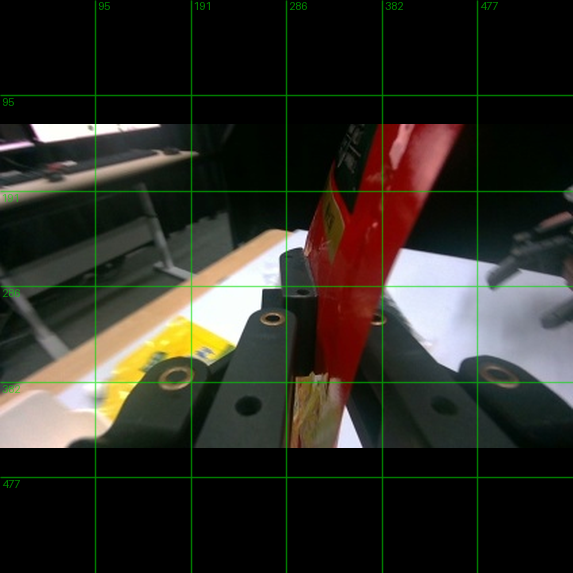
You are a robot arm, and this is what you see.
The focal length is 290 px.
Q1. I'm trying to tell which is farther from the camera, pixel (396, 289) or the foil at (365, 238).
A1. That's pixel (396, 289).

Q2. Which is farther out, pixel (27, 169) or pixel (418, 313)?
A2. Pixel (27, 169), I'd say.

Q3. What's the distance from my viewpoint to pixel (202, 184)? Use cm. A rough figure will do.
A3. Pixel (202, 184) sits about 253 cm away.

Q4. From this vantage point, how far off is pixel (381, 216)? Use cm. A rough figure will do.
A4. Pixel (381, 216) sits about 5 cm away.

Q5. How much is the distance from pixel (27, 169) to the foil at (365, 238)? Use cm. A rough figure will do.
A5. Somewhere around 171 cm.

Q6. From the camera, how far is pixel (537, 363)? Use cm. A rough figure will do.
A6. It's about 33 cm away.

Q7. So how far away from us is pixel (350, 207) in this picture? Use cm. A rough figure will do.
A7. Estimated at 7 cm.

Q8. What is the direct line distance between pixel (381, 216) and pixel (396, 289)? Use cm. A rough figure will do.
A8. 45 cm or so.

